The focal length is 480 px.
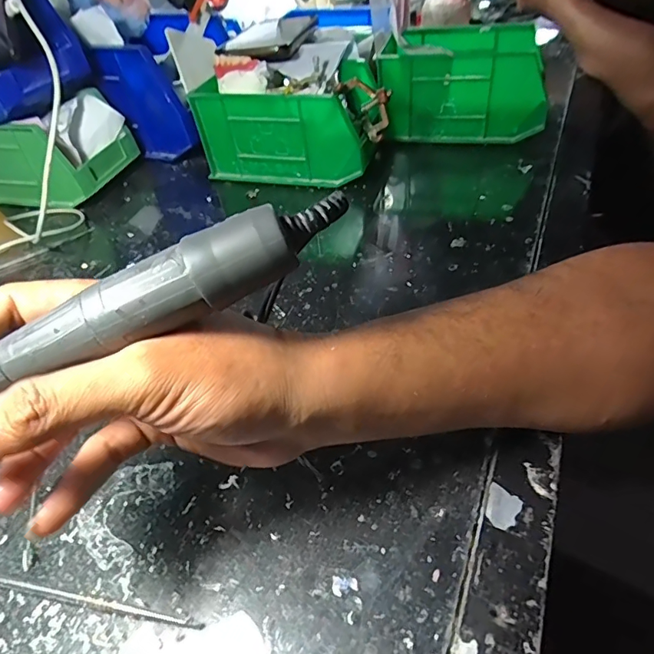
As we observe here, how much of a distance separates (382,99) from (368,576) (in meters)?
0.36

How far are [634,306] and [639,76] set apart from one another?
46.3cm

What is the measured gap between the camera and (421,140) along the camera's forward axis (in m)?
0.51

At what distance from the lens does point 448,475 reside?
249 mm

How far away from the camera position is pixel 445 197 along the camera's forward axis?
0.53m

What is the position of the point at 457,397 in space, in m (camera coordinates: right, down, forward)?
(0.058, 0.031, 0.210)

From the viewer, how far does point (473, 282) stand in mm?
351

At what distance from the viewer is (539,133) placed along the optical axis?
0.47 m

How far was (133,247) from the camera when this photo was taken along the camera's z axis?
430 mm

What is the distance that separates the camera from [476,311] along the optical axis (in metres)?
0.22

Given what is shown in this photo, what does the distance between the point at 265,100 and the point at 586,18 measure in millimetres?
466

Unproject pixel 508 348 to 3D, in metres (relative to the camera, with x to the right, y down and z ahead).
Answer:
(0.081, 0.009, 0.212)

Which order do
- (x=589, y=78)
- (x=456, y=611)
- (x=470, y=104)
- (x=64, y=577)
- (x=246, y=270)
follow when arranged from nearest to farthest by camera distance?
(x=246, y=270), (x=456, y=611), (x=64, y=577), (x=470, y=104), (x=589, y=78)

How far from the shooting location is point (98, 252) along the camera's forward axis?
43.4 centimetres

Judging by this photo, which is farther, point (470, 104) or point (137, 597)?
point (470, 104)

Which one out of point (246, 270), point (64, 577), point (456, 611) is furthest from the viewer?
point (64, 577)

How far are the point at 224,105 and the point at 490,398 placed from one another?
374mm

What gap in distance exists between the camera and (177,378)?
0.17 meters

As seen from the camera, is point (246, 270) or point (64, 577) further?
point (64, 577)

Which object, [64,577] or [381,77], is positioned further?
[381,77]

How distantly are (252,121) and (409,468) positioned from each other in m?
0.35

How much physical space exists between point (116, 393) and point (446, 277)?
26.2 centimetres

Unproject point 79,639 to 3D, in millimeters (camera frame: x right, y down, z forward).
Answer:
(-110, 138, 211)
